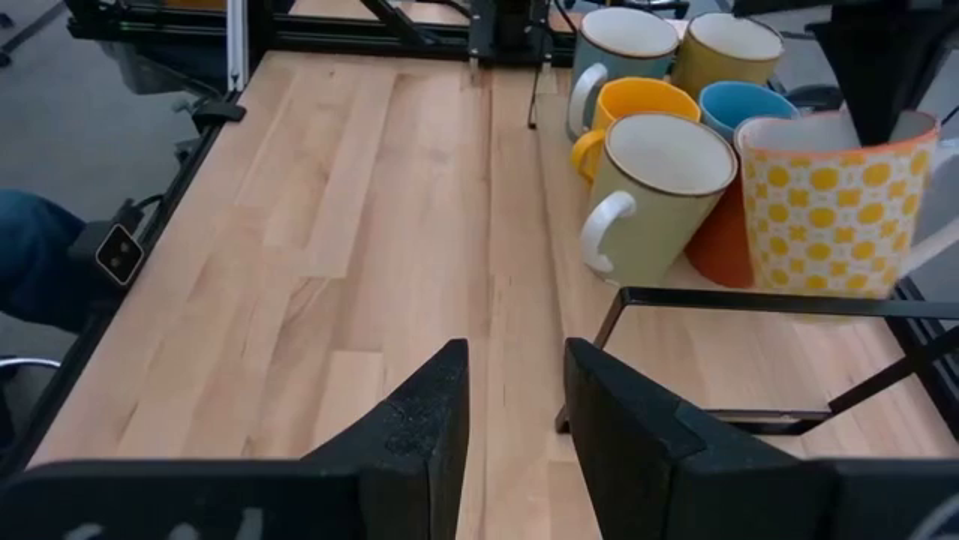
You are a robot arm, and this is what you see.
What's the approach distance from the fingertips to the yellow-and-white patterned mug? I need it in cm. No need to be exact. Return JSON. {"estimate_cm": 17}
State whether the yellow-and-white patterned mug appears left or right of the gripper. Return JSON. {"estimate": "right"}
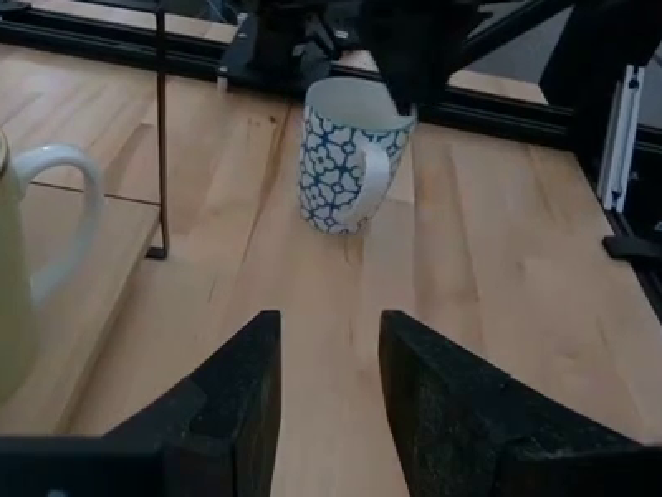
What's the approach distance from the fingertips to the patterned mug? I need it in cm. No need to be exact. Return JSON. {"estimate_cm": 29}
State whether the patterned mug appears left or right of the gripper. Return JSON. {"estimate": "right"}
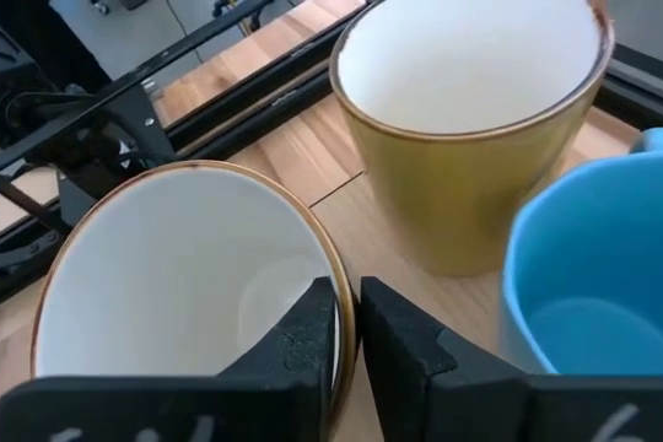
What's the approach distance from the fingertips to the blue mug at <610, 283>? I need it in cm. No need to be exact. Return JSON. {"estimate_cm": 6}
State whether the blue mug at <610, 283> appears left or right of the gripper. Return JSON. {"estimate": "right"}
